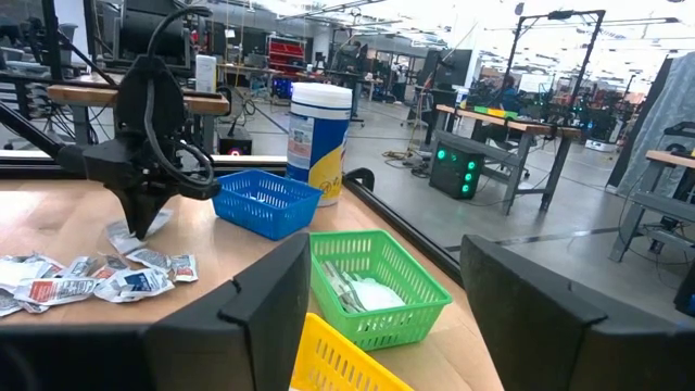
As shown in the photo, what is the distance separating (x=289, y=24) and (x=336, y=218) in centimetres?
398.3

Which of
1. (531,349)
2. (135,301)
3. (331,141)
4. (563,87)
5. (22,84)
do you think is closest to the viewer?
(531,349)

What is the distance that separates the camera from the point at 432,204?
9.533 ft

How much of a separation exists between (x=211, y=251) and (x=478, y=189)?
3.307 m

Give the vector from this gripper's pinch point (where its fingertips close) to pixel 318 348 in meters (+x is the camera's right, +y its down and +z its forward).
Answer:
(-0.034, 0.100, 0.166)

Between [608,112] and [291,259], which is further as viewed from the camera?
[608,112]

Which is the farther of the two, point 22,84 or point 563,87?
point 563,87

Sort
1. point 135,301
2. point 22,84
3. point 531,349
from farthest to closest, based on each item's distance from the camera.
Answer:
point 22,84
point 135,301
point 531,349

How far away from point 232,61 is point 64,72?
1.997 m

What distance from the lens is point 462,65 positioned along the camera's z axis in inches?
139.72

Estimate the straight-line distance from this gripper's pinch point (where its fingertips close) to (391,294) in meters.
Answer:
0.320

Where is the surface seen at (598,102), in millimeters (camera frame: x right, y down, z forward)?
(3013, -1128, 4199)

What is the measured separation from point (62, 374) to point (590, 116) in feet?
17.140

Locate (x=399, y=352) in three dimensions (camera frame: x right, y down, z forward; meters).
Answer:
(0.051, 0.158, 0.356)

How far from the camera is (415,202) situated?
9.519ft

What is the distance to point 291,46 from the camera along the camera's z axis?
4.041 metres

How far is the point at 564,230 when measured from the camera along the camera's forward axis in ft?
9.200

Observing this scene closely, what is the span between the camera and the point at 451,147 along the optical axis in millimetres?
3103

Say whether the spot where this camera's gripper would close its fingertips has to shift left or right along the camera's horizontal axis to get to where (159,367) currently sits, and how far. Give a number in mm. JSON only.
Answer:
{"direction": "left", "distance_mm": 31}

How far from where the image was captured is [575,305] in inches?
2.44

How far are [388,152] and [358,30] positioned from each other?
4.990 feet

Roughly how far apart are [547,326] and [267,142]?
3.159 metres

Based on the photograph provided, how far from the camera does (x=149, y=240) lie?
0.480 meters

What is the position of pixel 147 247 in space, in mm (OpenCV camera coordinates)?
(-266, 67, 464)

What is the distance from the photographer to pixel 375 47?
4.373m

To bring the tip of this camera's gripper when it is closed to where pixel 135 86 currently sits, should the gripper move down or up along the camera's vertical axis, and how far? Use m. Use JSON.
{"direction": "up", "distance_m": 0.132}

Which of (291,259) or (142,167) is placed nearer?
(291,259)
